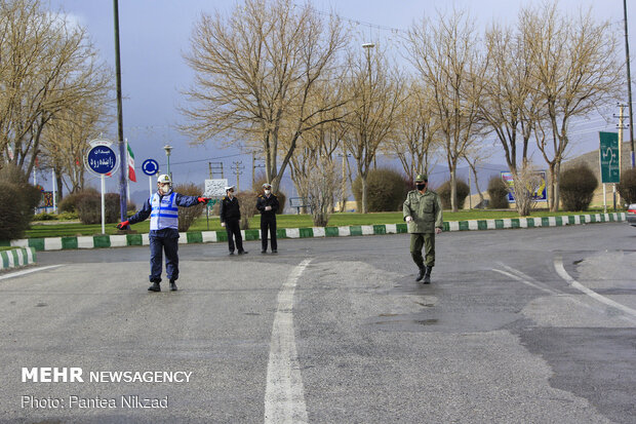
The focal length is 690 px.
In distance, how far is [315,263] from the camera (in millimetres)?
13938

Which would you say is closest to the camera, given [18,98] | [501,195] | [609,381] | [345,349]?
[609,381]

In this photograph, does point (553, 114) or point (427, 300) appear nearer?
point (427, 300)

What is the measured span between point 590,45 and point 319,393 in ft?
133

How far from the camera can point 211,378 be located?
16.2ft

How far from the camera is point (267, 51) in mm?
36406

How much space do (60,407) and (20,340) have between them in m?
2.31

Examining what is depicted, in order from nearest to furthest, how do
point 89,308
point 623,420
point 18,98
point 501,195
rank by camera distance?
point 623,420
point 89,308
point 18,98
point 501,195

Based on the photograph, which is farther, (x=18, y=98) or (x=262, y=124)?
(x=262, y=124)

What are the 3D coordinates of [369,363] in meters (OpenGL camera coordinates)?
(0.40, -1.17, -5.33)

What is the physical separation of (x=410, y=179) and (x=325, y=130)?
25.5ft

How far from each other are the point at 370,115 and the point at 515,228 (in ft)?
57.9

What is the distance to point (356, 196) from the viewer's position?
49.3 meters

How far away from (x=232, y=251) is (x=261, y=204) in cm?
134

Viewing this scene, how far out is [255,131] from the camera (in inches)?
1459

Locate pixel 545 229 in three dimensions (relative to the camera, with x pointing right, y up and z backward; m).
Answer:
(8.98, -0.69, -27.28)

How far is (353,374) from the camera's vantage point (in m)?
5.02

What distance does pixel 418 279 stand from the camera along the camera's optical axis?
1069cm

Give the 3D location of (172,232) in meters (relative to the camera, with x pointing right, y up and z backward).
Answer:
(-2.13, -0.30, -10.13)

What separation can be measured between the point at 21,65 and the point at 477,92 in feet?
82.1

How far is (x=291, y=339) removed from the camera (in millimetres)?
6320

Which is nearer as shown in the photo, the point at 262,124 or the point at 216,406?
the point at 216,406

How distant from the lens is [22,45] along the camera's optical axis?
28.9 meters
